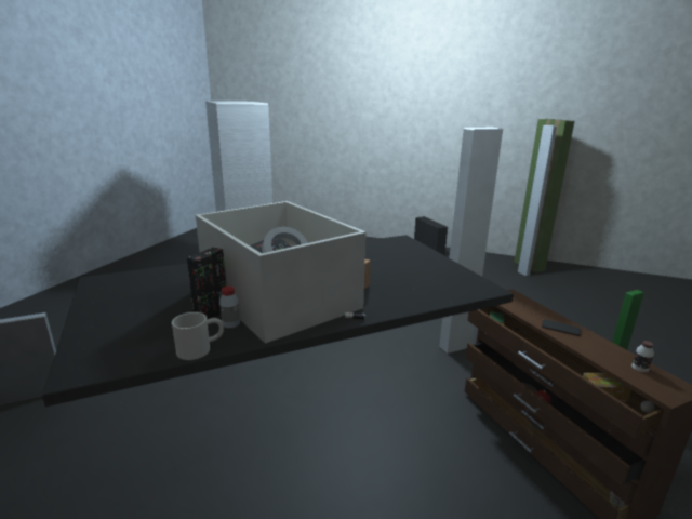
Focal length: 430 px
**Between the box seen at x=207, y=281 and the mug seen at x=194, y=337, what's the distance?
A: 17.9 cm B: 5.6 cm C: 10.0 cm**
A: 17.9 cm

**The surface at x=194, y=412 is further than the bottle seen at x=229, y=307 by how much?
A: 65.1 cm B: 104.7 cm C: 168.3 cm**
B: 104.7 cm

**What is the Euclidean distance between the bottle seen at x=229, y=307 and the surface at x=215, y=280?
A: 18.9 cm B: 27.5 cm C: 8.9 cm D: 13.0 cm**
C: 8.9 cm

